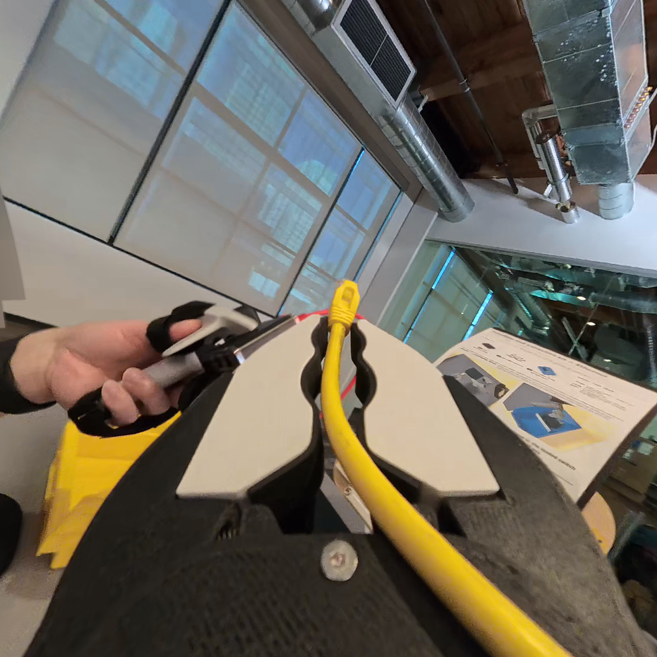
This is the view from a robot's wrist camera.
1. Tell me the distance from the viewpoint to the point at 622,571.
Somewhere near 236 centimetres.
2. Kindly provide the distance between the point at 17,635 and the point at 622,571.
It comes to 374 centimetres.
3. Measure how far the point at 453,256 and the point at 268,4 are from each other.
Estimated: 351 centimetres.
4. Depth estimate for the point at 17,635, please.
I'd estimate 28 centimetres.
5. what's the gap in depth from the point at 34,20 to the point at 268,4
That's about 51 centimetres.
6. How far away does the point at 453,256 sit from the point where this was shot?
473 centimetres.
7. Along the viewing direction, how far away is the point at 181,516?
6 centimetres.
